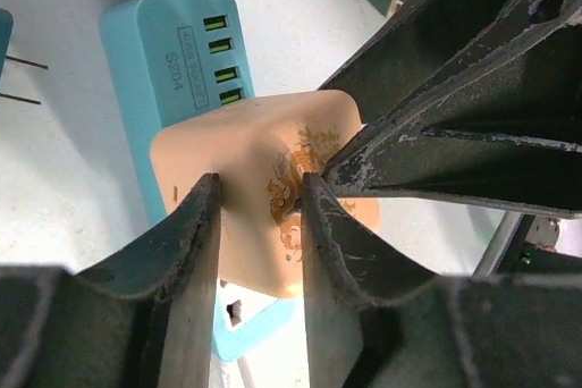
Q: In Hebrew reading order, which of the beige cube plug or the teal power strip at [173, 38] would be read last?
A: the teal power strip
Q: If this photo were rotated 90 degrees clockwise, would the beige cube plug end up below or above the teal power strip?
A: below
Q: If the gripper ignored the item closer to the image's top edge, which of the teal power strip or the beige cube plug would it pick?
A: the beige cube plug
